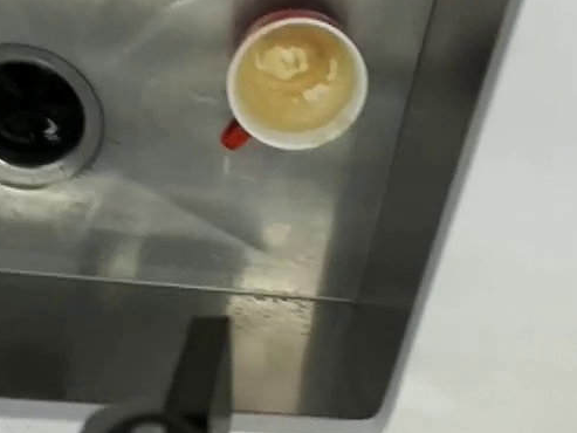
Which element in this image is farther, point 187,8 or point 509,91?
point 187,8

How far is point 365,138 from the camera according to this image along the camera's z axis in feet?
2.201

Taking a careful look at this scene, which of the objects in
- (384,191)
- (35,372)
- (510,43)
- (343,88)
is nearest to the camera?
(510,43)

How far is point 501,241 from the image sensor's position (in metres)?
0.521

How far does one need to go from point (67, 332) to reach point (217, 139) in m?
0.196

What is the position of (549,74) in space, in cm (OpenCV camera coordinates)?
(14.0, -7.6, 46.4)

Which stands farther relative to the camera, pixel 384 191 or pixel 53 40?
pixel 384 191

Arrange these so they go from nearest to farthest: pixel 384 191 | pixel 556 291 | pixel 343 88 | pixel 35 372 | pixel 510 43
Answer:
pixel 510 43
pixel 556 291
pixel 343 88
pixel 35 372
pixel 384 191

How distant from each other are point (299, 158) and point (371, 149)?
5.7 centimetres

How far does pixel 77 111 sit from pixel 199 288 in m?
0.187

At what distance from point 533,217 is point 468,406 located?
158 millimetres

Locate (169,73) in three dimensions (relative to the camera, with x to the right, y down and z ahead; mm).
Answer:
(-87, -104, 633)

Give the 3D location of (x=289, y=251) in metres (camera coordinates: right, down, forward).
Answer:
(0.001, 0.029, 0.723)

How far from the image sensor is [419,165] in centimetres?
63.7

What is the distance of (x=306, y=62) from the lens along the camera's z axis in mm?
625

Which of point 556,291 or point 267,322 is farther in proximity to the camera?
point 267,322

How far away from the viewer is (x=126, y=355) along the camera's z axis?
2.213 ft

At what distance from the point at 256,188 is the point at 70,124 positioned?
0.496 ft

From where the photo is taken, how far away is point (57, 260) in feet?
2.341

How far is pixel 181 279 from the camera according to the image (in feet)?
2.398

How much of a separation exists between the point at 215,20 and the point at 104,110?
10.9 cm

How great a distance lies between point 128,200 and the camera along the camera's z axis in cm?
68.9

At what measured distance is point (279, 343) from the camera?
71.5 centimetres
